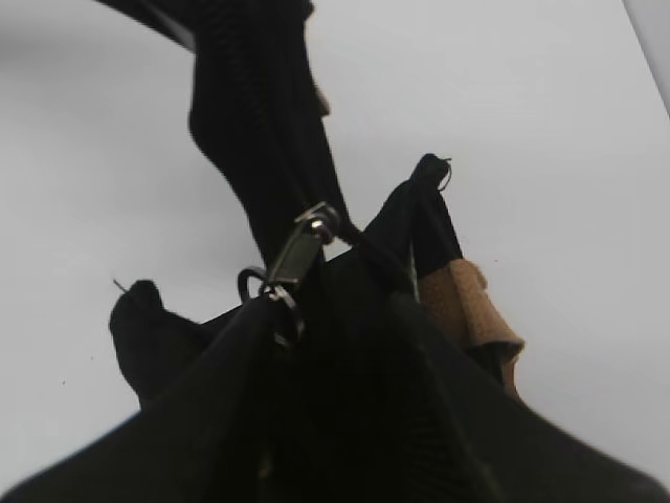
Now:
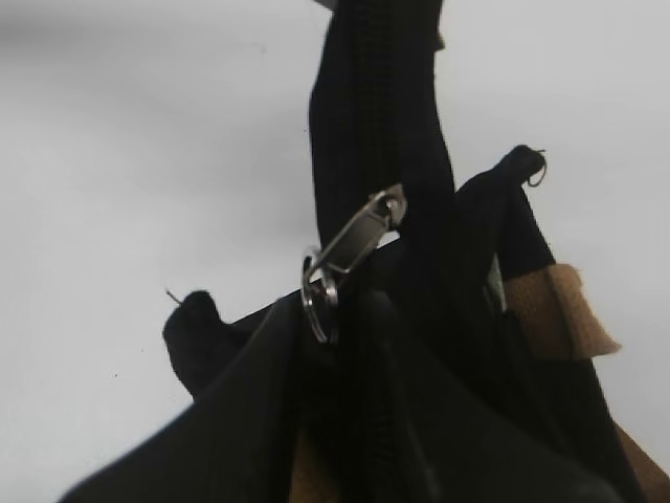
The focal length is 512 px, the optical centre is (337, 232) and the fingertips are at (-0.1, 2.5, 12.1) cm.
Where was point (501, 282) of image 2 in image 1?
[416, 280]
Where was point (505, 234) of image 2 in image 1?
[418, 236]
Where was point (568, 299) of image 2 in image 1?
[465, 291]
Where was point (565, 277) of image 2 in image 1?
[463, 271]
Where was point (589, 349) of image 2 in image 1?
[482, 336]
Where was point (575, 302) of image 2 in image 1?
[471, 293]
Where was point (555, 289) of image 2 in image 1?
[455, 283]
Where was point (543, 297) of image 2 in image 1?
[448, 291]
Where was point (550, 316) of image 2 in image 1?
[453, 309]
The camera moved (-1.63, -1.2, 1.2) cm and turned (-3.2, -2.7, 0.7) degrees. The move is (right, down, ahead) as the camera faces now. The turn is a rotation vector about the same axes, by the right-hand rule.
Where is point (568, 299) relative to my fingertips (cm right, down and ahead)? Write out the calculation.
Same point in image 1: (465, 291)
Lens distortion: small
With the camera's turn undone = (465, 291) rotated by (3.2, 2.7, -0.7) degrees = (491, 261)
Parallax in x = 491 − 568 = -77 px
Pixels from centre = 491 − 337 = 154 px
Depth = (focal length × move right − pixels from centre × move ahead) / parallax = (512 × (-1.63) − 154 × 1.2) / (-77) = (-834.56 − 184.8) / (-77) = -1019.36 / (-77) = 13.2 cm
Right of the camera = (x − centre x) × depth / focal length = (568 − 337) × 13.2 / 512 = 6.0 cm
Down from the camera = (y − centre y) × depth / focal length = (299 − 232) × 13.2 / 512 = 1.7 cm
From the fingertips = (right, down, depth) − fingertips = (6.0, 1.7, 13.2) − (-0.1, 2.5, 12.1) = (6.1, -0.8, 1.1) cm
Would closing now pinch that exact spot? no
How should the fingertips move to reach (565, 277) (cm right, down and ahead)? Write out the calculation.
Same point in image 1: (463, 271)
Lens distortion: small
With the camera's turn undone = (463, 271) rotated by (3.2, 2.7, -0.7) degrees = (489, 241)
Parallax in x = 489 − 565 = -76 px
Pixels from centre = 489 − 337 = 152 px
Depth = (focal length × move right − pixels from centre × move ahead) / parallax = (512 × (-1.63) − 152 × 1.2) / (-76) = (-834.56 − 182.4) / (-76) = -1016.96 / (-76) = 13.4 cm
Right of the camera = (x − centre x) × depth / focal length = (565 − 337) × 13.4 / 512 = 6.0 cm
Down from the camera = (y − centre y) × depth / focal length = (277 − 232) × 13.4 / 512 = 1.2 cm
From the fingertips = (right, down, depth) − fingertips = (6.0, 1.2, 13.4) − (-0.1, 2.5, 12.1) = (6.1, -1.3, 1.3) cm
Would closing now pinch that exact spot? no
